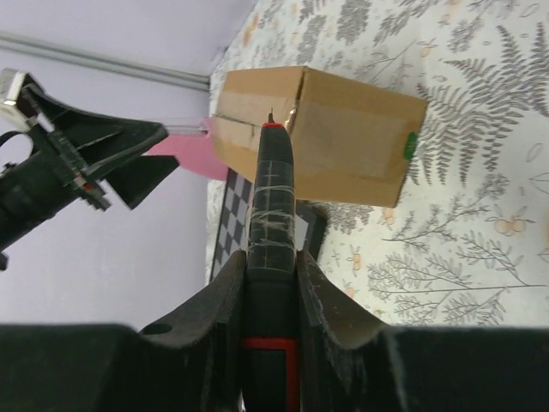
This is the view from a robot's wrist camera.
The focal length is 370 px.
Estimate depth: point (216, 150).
approx. 40.3 centimetres

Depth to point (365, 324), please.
approx. 7.3 centimetres

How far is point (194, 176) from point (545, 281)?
approx. 85.3 centimetres

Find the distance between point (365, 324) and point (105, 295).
approx. 88.3 centimetres

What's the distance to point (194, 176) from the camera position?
approx. 97.5 centimetres

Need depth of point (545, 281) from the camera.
approx. 21.6 centimetres

